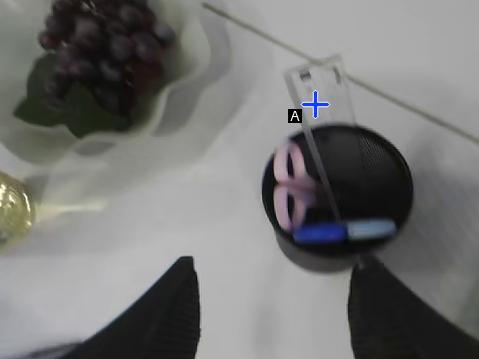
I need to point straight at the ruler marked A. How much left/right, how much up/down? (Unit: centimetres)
To point right at the ruler marked A, I need to shift 2.5 centimetres to the right and 1.7 centimetres up.
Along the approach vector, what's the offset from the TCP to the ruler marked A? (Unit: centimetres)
In the pointing direction, the distance still to close between the jaws and the ruler marked A is 11.8 centimetres.
